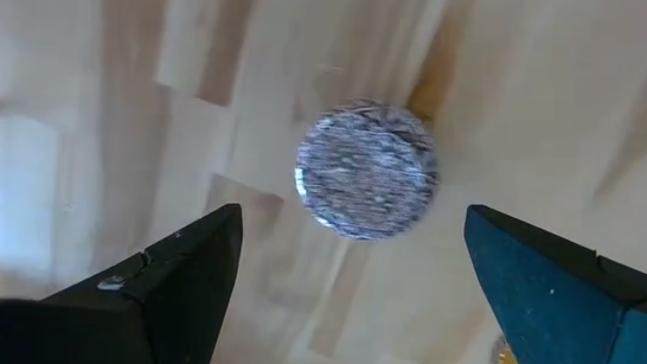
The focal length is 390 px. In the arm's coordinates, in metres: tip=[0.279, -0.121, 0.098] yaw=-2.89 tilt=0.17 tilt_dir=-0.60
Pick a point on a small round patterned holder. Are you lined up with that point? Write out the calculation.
Small round patterned holder: pixel (366, 168)
Where the gripper would land: (357, 173)
Offset right in the image ≈ 0.005 m
Offset up in the image ≈ 0.002 m
Image right, in the arm's axes = (cos(yaw), sin(yaw)) = (cos(-2.89), sin(-2.89)) = (-0.969, -0.249)
Image up, in the arm's axes = (-sin(yaw), cos(yaw)) = (0.249, -0.969)
Move = offset right × image right + offset up × image up = 0.005 × (-0.969, -0.249) + 0.002 × (0.249, -0.969) = (-0.004, -0.003) m
New position = tip + move = (0.279, -0.121) + (-0.004, -0.003) = (0.275, -0.124) m
Distance to move = √((-0.004)² + (-0.003)²) = 0.005 m
Lined up (within 0.02 m)? 0.005 < 0.02, so yes
